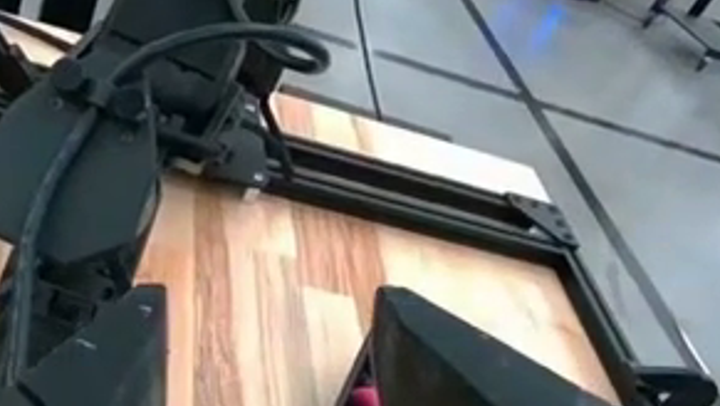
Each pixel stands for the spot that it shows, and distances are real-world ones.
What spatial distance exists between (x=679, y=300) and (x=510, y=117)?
3.163ft

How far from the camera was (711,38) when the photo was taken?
5.216 m

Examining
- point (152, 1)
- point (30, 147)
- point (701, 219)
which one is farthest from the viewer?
point (701, 219)

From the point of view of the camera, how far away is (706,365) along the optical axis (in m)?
2.634

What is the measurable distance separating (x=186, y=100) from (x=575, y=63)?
4.101 metres

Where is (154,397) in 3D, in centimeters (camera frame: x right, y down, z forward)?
(-2.4, 2.3, 9.2)

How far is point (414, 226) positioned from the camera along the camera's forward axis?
0.751m

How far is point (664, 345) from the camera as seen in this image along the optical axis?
2602mm

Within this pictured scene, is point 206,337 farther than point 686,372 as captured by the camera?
No

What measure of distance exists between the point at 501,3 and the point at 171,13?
4.324 metres

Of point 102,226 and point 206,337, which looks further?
point 206,337

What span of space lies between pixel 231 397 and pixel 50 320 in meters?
0.224

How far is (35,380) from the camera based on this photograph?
73 mm

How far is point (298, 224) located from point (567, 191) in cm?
256.1

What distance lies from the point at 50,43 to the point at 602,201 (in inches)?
106.81

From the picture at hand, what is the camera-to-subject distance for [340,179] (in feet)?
2.454

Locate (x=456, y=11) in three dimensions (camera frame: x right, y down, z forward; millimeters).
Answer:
(455, -952, 4146)

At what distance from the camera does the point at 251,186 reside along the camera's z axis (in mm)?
668

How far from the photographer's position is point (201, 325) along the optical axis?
54.3 cm

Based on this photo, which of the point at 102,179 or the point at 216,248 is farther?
the point at 216,248

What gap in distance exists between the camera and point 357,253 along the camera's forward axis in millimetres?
688

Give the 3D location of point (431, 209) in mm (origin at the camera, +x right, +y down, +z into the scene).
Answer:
(62, 5, 774)

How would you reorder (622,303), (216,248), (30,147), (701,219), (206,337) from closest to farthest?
1. (30,147)
2. (206,337)
3. (216,248)
4. (622,303)
5. (701,219)
